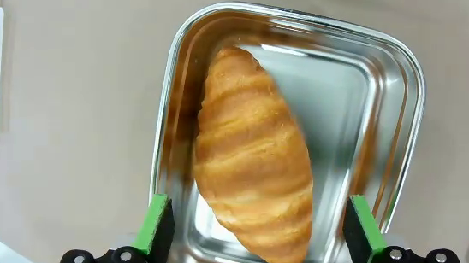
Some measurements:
The real width of the bread is roughly 0.065 m.
The estimated distance from the bread at x=252, y=163 to the tray at x=351, y=83 is 0.080 m.
